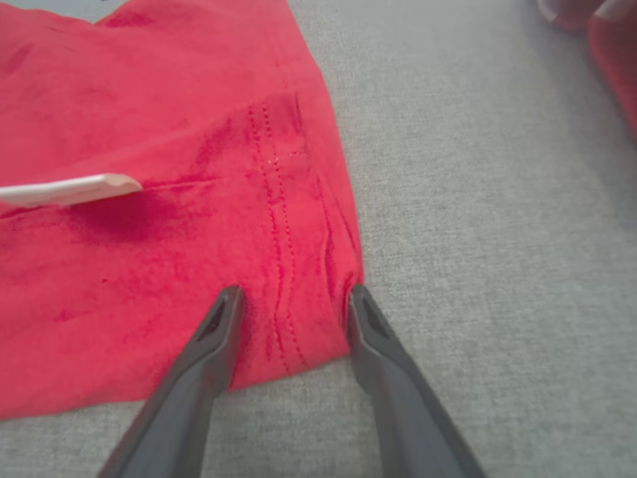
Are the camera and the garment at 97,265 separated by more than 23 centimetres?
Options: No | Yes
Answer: No
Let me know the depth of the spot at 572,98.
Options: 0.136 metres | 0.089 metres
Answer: 0.136 metres
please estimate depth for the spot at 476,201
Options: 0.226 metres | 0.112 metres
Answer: 0.112 metres
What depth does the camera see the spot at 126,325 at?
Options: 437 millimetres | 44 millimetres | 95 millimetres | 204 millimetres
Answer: 95 millimetres
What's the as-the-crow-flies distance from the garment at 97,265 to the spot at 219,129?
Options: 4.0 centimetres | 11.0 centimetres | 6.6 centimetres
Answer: 6.6 centimetres
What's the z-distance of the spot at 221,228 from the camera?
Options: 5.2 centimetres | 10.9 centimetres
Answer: 10.9 centimetres
